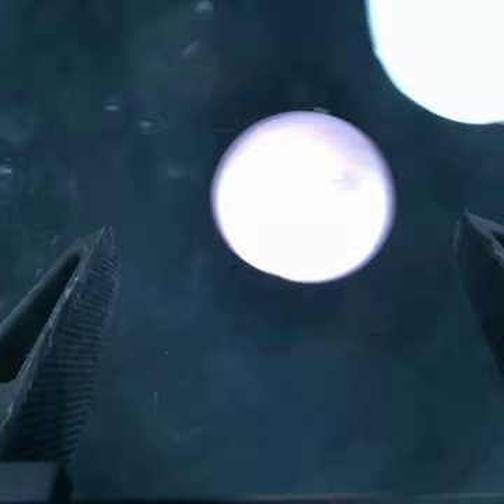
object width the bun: 7 centimeters
